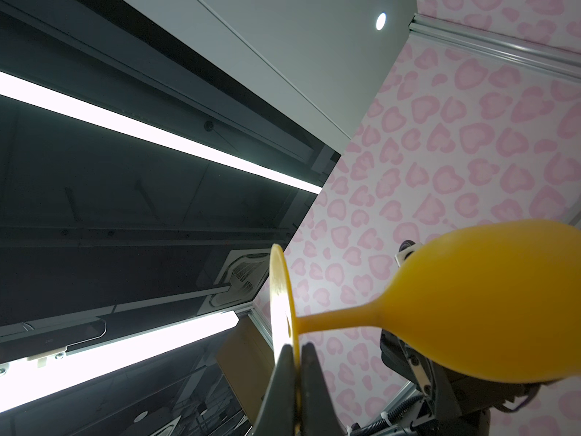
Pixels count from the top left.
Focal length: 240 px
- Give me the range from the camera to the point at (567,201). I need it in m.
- 0.508 meters
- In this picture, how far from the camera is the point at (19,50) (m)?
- 1.464 meters
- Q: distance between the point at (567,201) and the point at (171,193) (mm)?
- 2841 millimeters
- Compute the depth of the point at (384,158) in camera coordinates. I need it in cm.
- 74.1 centimeters
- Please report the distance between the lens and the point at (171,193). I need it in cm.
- 264.2 centimeters
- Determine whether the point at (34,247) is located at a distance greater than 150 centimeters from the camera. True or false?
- true
